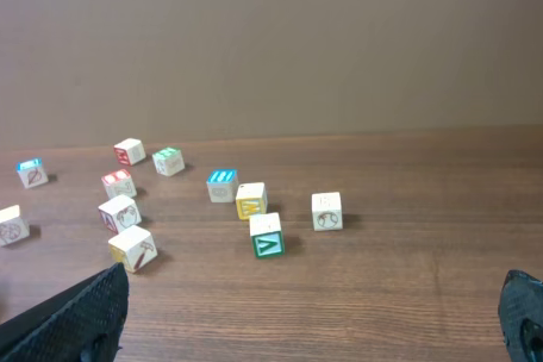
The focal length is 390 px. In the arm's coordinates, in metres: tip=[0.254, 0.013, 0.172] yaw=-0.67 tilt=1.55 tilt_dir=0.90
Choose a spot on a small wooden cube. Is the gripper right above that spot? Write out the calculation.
Small wooden cube: pixel (131, 244)
Where the gripper would land: below the picture
Error right in the picture ≈ -0.191 m
Error up in the picture ≈ 0.220 m
Picture right, in the arm's axes = (cos(yaw), sin(yaw)) = (cos(-0.67), sin(-0.67)) = (0.784, -0.621)
Picture up, in the arm's axes = (-sin(yaw), cos(yaw)) = (0.621, 0.784)
Move = error right · picture right + error up · picture up = -0.191 · (0.784, -0.621) + 0.220 · (0.621, 0.784) = (-0.013, 0.291) m
Goal = tip + move = (0.254, 0.013) + (-0.013, 0.291) = (0.241, 0.304) m
Distance to move = √((-0.013)² + 0.291²) = 0.291 m
Lined up (within 0.02 m)? 0.291 ≥ 0.02, so no
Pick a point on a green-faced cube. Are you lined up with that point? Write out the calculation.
Green-faced cube: pixel (266, 235)
Where the gripper would land: below the picture
Error right in the picture ≈ -0.061 m
Error up in the picture ≈ 0.226 m
Picture right, in the arm's axes = (cos(yaw), sin(yaw)) = (cos(-0.67), sin(-0.67)) = (0.784, -0.621)
Picture up, in the arm's axes = (-sin(yaw), cos(yaw)) = (0.621, 0.784)
Move = error right · picture right + error up · picture up = -0.061 · (0.784, -0.621) + 0.226 · (0.621, 0.784) = (0.093, 0.215) m
Goal = tip + move = (0.254, 0.013) + (0.093, 0.215) = (0.347, 0.228) m
Distance to move = √(0.093² + 0.215²) = 0.234 m
Lined up (within 0.02 m)? 0.234 ≥ 0.02, so no
